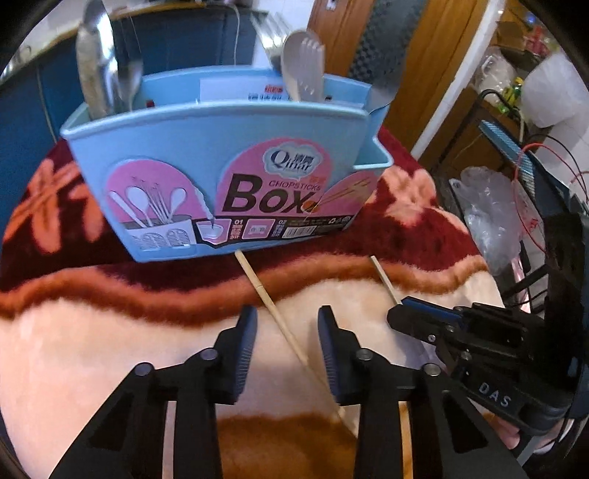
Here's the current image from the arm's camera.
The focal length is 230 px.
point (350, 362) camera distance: 7.8cm.
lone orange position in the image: Not in frame.
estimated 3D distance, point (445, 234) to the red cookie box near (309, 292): No red cookie box visible.
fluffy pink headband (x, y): No fluffy pink headband in view.
